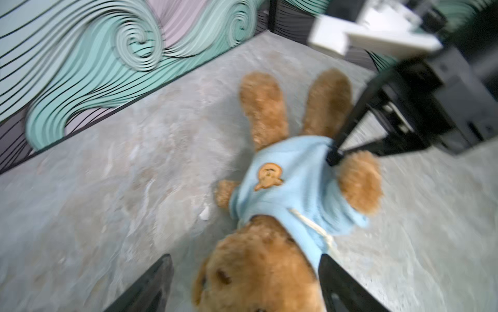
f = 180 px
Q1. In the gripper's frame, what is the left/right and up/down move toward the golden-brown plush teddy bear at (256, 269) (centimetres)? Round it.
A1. 1 to the right, then 4 down

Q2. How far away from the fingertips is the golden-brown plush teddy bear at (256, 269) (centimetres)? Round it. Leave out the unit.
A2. 5

